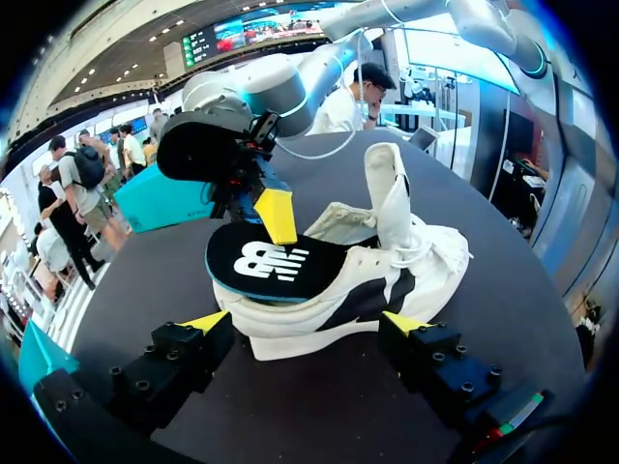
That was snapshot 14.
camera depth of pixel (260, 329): 151 mm.
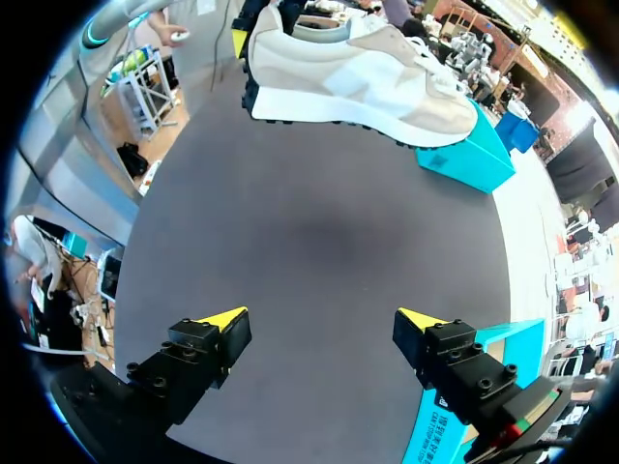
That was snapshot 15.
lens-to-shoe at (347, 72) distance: 128 mm.
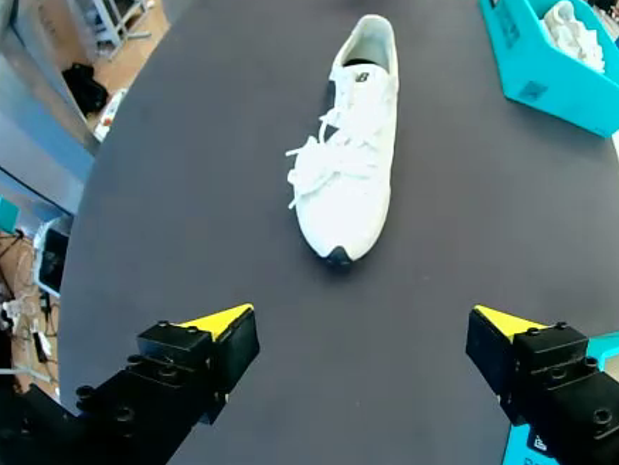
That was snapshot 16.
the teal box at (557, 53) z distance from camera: 259 mm.
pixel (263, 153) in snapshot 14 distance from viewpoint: 176 mm.
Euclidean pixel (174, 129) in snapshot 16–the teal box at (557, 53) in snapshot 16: 573 mm.
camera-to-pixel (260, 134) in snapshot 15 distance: 420 mm.
